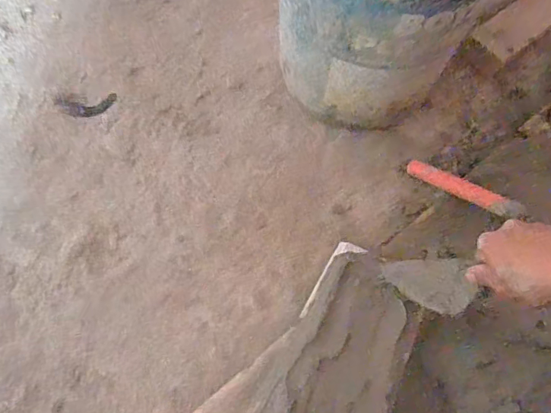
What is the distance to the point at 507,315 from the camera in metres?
0.53

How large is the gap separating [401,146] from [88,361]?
51.8 centimetres

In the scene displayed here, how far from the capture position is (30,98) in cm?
70.2

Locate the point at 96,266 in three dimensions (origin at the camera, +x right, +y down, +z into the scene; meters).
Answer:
(-0.233, 0.078, 0.589)

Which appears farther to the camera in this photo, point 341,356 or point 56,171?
point 56,171

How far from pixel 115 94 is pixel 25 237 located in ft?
0.84

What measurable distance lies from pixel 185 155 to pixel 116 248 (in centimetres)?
16.9

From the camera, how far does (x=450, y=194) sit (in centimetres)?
62.7

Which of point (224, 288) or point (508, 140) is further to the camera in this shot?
point (508, 140)

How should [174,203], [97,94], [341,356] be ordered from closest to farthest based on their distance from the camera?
1. [341,356]
2. [174,203]
3. [97,94]

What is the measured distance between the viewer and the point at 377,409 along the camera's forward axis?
1.548ft

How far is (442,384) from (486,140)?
37.4cm

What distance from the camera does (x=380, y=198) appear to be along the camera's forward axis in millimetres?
651

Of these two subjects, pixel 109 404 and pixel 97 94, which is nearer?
pixel 109 404

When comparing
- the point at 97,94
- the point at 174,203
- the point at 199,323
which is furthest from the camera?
the point at 97,94

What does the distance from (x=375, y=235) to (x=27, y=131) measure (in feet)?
1.75

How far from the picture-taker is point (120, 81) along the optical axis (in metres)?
0.72

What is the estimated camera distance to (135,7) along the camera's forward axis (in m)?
0.80

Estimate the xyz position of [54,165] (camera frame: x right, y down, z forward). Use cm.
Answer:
(-31.4, -5.8, 64.4)

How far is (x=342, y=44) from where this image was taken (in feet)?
1.79

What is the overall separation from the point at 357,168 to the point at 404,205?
0.09 meters

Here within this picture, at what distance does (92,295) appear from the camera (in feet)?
1.88

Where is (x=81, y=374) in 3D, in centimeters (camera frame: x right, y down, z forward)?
(-22.7, 19.7, 53.1)
